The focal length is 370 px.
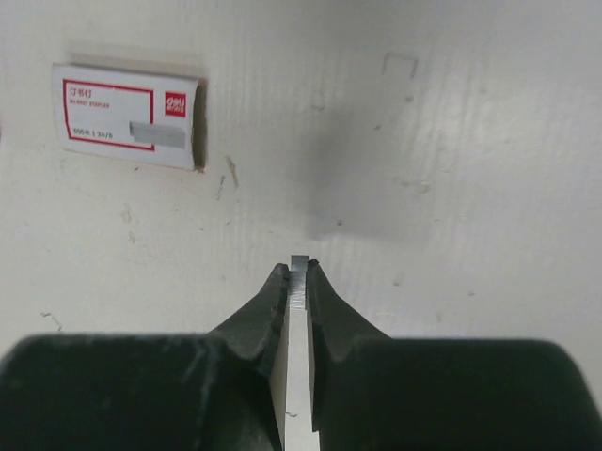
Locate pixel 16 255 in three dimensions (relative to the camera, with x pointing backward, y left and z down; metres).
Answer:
(-0.222, 0.175, 0.017)

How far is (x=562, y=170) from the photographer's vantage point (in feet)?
0.50

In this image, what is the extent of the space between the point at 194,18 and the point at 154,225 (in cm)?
10.3

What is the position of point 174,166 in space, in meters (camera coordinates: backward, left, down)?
(-0.166, 0.058, -0.028)

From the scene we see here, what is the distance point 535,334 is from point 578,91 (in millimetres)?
115

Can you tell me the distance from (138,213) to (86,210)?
0.03 metres

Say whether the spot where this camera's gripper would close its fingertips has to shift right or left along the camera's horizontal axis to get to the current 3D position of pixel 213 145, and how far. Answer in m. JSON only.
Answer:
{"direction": "left", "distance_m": 0.041}

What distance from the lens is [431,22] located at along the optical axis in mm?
139

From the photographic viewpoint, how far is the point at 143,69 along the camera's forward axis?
16.5 cm

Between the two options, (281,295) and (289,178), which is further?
(289,178)

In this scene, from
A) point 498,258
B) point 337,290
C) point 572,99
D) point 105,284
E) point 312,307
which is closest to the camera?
point 312,307

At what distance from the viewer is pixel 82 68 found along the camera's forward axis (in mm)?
159

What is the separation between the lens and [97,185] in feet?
0.63

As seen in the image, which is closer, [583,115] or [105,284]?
[583,115]

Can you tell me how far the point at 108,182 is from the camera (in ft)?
0.63

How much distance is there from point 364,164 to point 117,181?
5.01 inches

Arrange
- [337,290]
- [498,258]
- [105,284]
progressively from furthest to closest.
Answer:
[105,284]
[337,290]
[498,258]

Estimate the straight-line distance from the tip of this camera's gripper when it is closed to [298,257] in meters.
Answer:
0.007

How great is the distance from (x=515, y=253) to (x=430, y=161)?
0.06 m

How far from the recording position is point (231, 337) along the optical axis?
3.00 inches

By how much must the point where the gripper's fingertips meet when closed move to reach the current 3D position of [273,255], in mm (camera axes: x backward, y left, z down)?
(-41, 14, -4)

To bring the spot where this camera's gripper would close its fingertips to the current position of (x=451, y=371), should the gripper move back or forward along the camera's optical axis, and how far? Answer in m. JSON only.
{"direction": "back", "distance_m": 0.117}

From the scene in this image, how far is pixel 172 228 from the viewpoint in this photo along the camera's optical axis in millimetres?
195

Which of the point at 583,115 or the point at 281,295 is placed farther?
the point at 583,115

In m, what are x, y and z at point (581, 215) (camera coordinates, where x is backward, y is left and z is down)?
(-0.157, -0.121, -0.005)

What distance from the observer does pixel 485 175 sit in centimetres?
15.7

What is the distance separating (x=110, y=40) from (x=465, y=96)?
0.511 ft
